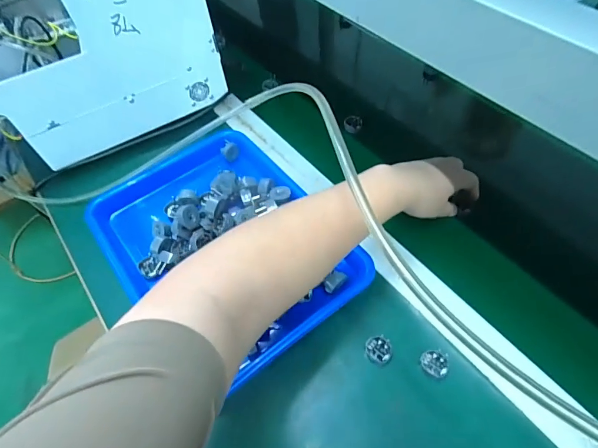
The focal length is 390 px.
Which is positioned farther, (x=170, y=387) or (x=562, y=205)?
(x=562, y=205)

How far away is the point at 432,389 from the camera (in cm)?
40.3

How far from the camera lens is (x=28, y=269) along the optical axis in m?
1.54

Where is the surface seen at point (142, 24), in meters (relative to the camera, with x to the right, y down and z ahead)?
(-0.207, -0.266, 0.529)

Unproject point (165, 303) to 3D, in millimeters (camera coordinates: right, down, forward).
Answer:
(-88, 53, 261)

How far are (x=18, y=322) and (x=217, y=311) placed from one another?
166.0 cm

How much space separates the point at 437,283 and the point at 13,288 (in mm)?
1674

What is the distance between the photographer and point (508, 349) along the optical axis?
40.8 cm

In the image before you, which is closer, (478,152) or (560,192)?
(560,192)

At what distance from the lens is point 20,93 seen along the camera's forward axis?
51.2 centimetres

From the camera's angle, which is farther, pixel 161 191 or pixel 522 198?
pixel 522 198

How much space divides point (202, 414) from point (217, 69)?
1.785 feet

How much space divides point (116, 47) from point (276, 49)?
2.847 ft

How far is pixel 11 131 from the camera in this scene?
548 millimetres

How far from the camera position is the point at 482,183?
3.172 feet

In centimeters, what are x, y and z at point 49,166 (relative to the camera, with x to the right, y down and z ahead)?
(-36.5, -8.4, 58.3)

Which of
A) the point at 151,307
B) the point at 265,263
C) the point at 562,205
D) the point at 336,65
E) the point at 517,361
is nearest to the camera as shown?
the point at 151,307

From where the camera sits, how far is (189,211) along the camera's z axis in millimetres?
490

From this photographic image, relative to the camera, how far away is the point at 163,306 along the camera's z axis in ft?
0.85

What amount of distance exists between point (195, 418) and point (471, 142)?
113.0 cm

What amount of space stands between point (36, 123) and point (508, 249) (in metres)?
0.95

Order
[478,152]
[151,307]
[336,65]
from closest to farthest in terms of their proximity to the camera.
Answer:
1. [151,307]
2. [478,152]
3. [336,65]

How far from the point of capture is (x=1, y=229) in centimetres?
161.3
